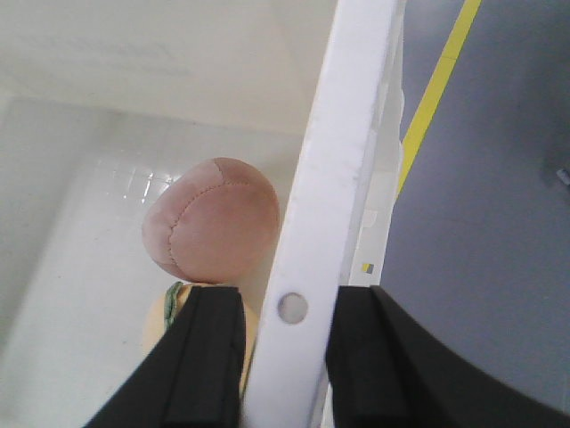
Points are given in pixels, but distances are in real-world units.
Work out how far the spot at pixel (411, 367) is from the spot at pixel (69, 201). Straight line: 38.5 cm.
Which has more distance from the camera: the spot at pixel (450, 168) or the spot at pixel (69, 201)? That would be the spot at pixel (450, 168).
What distance separates the spot at pixel (297, 105) from the camera? It's about 32.5 cm away.
Of the two, the spot at pixel (411, 367) and the spot at pixel (541, 218), which one is farther back? It would be the spot at pixel (541, 218).
hey which is further back, the spot at pixel (255, 69) or the spot at pixel (514, 281) The spot at pixel (514, 281), I'd say.
